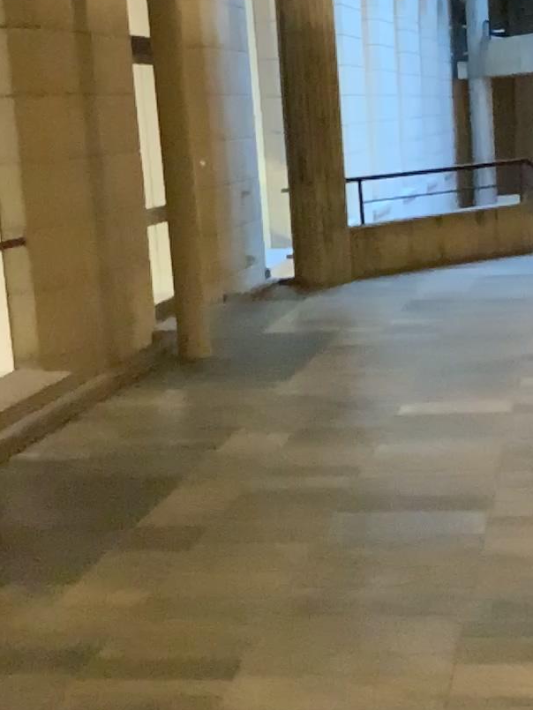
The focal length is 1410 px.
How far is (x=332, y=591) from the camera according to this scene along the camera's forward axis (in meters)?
4.51

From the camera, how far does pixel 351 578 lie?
4.61m

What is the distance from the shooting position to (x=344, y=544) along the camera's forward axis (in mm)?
4947

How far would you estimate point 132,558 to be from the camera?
5015 mm
